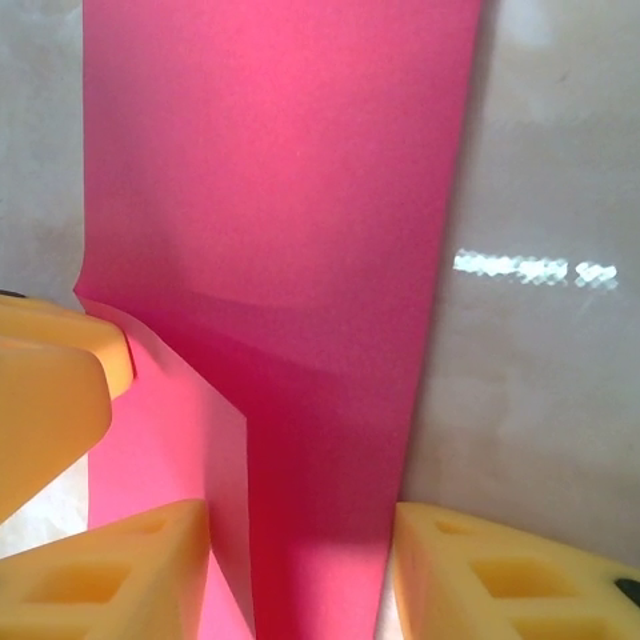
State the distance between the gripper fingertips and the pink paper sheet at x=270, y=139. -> The straight-line distance between the gripper tips and the pink paper sheet at x=270, y=139 is 2.7 inches.
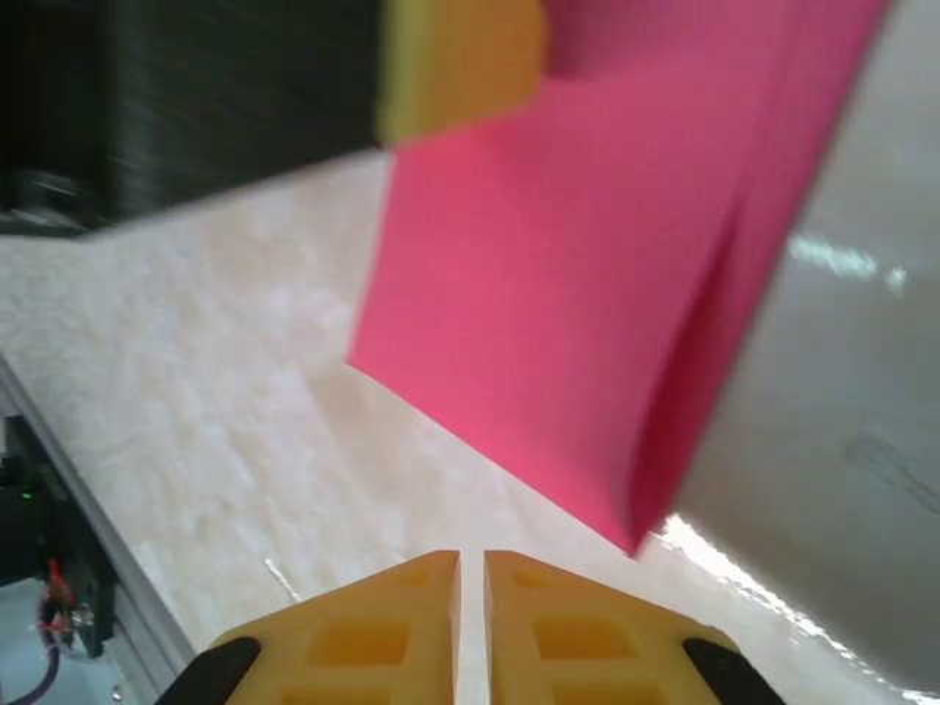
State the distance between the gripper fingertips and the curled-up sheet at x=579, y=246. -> The straight-line distance between the gripper tips and the curled-up sheet at x=579, y=246 is 2.5 inches.
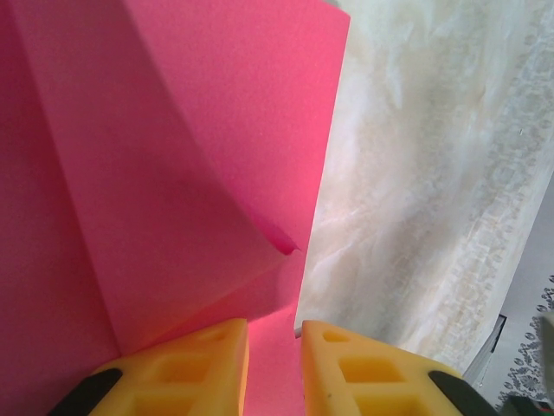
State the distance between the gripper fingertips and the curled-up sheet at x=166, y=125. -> The straight-line distance between the gripper tips and the curled-up sheet at x=166, y=125 is 2.5 inches.
